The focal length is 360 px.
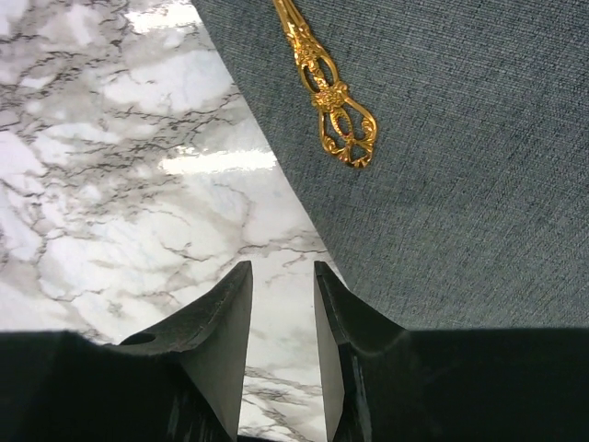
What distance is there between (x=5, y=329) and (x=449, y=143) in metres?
0.38

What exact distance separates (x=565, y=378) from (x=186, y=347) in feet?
0.19

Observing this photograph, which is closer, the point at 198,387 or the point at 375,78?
the point at 198,387

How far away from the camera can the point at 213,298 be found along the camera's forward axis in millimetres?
104

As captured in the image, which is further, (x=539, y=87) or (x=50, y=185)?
(x=50, y=185)

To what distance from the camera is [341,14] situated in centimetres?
14.0

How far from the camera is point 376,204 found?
17.6cm

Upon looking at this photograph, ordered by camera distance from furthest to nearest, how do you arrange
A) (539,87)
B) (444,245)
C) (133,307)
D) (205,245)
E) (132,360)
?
(133,307) → (205,245) → (444,245) → (539,87) → (132,360)

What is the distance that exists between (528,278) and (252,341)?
17.2cm

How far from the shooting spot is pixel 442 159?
16.0cm

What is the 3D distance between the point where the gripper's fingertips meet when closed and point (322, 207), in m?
0.04

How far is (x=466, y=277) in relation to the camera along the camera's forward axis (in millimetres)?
187

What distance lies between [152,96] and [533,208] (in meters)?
0.19

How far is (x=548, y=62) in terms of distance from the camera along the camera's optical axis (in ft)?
0.44

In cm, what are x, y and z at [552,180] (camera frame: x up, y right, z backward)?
(1.9, 11.1, -15.5)

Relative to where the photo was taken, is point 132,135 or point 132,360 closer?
point 132,360

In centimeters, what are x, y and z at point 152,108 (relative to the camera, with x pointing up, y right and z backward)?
(5.7, -7.2, -17.9)

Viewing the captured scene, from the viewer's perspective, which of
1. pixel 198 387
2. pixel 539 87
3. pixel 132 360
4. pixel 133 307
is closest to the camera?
pixel 132 360

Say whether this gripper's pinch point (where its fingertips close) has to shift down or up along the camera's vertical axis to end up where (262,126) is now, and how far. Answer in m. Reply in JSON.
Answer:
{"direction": "up", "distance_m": 0.064}

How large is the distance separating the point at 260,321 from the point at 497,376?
0.716 feet

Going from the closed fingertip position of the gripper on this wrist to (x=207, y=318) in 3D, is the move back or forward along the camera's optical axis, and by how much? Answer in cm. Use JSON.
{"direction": "back", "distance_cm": 6.0}

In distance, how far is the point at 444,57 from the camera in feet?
0.46

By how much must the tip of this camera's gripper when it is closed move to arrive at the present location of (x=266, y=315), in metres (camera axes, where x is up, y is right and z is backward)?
(-0.040, -0.014, -0.086)

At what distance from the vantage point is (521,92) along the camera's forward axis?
0.14 meters

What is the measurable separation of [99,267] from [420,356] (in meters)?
0.26

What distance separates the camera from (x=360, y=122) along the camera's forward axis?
0.16 metres

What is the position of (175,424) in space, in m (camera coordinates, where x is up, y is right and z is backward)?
(-0.036, -0.022, -0.063)
